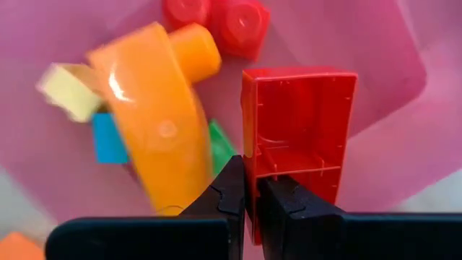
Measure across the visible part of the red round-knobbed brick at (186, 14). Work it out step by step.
Real size ≈ 2.6 cm
Edge pixels: (164, 14), (209, 14)
Size in the image = 209 − 164 = 45 px
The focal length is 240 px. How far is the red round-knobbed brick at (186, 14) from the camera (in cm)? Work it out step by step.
Distance = focal length × real size ÷ size in the image = 240 × 2.6 ÷ 45 = 13.9 cm
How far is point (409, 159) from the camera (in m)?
0.194
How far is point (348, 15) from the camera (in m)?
0.167
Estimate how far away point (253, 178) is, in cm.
8.3
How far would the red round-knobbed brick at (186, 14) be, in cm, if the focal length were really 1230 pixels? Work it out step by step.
Distance = focal length × real size ÷ size in the image = 1230 × 2.6 ÷ 45 = 71.1 cm
